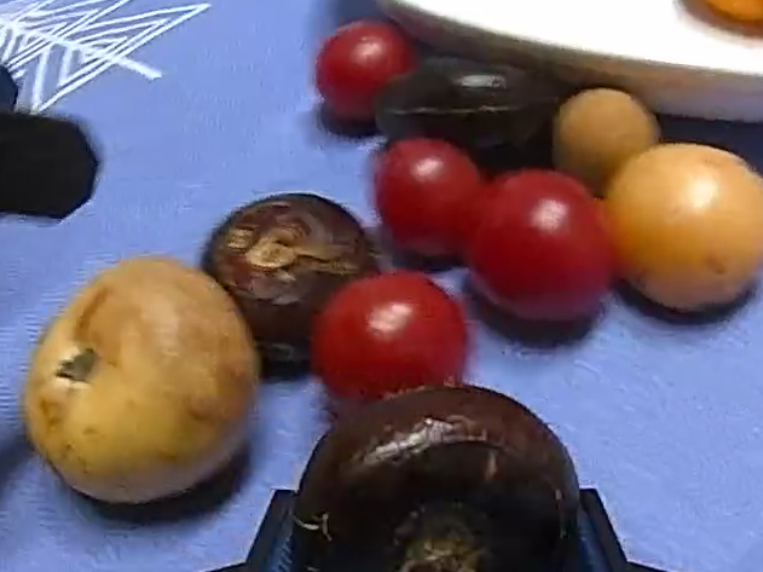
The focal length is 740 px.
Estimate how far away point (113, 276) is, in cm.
12.7
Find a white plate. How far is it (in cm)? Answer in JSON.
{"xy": [669, 58], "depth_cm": 16.1}
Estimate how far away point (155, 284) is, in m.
0.126
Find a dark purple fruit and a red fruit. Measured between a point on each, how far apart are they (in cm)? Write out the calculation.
Dark purple fruit: pixel (440, 501), depth ≈ 9.8 cm
Red fruit: pixel (541, 244), depth ≈ 14.3 cm
Difference across the image ≈ 4.4 cm
Depth difference = 14.3 - 9.8 = 4.5 cm
Straight-line distance = √(difference across the image² + depth difference²) = √(4.4² + 4.5²) = 6.3 cm
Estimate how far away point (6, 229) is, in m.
0.196
